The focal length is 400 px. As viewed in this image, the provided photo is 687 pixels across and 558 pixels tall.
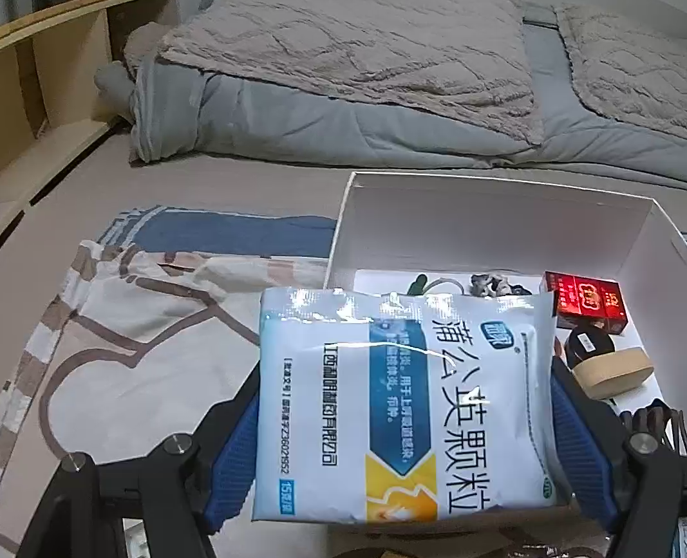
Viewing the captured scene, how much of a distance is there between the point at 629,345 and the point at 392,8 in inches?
28.79

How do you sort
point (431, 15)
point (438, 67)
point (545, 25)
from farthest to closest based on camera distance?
1. point (545, 25)
2. point (431, 15)
3. point (438, 67)

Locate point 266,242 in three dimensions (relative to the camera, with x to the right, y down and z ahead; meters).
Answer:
(-0.086, -0.039, 0.435)

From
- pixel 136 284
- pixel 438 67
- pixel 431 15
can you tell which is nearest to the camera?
pixel 136 284

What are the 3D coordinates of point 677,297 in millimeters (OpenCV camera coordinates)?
(299, 21, 265)

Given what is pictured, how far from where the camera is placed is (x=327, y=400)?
0.096 metres

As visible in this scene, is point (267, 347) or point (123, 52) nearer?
point (267, 347)

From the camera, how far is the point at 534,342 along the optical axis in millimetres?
102

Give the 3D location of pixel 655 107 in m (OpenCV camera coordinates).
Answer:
(0.618, -0.347, 0.557)

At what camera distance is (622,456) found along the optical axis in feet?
0.202

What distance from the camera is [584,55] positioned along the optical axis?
633mm

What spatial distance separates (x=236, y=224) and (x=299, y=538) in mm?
356

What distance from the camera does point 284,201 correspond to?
54.8cm

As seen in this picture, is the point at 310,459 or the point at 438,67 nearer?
the point at 310,459

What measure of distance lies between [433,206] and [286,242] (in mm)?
170

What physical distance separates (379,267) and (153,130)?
45.7 cm

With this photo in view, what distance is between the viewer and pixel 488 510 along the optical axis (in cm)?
8.2

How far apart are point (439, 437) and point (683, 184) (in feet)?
2.810

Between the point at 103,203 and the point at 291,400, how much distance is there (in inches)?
22.97

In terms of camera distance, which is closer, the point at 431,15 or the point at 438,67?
the point at 438,67

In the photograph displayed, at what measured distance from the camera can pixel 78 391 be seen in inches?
11.40

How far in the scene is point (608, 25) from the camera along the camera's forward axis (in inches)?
23.97

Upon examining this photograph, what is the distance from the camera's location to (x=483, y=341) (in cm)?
10.3
